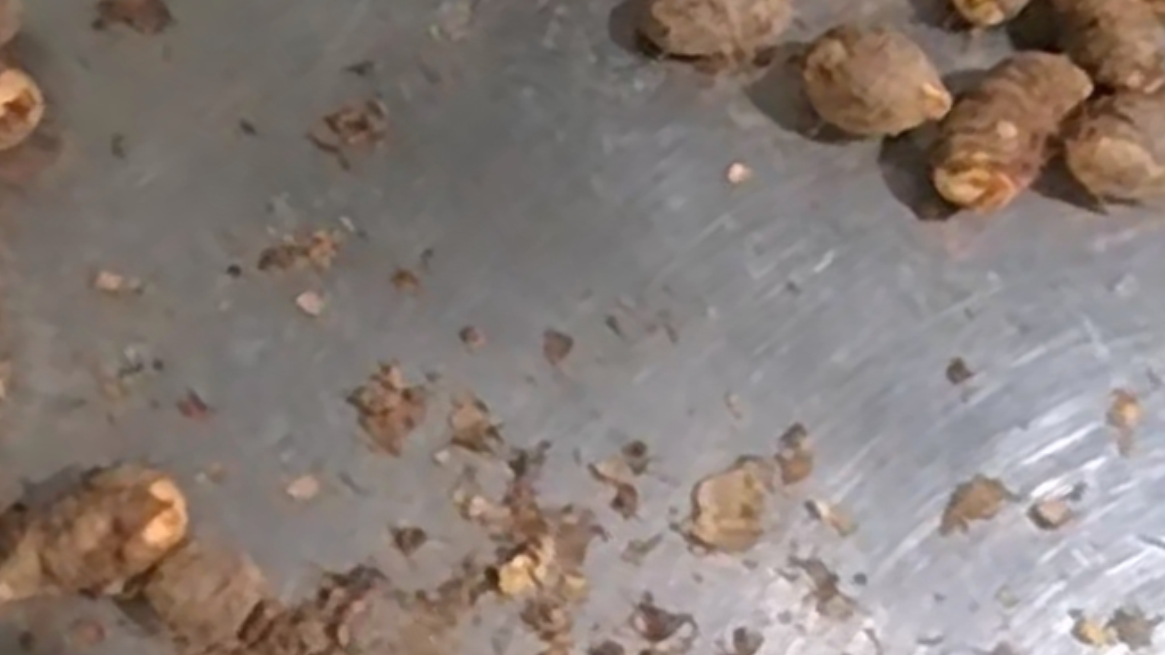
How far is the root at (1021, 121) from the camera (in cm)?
61.1
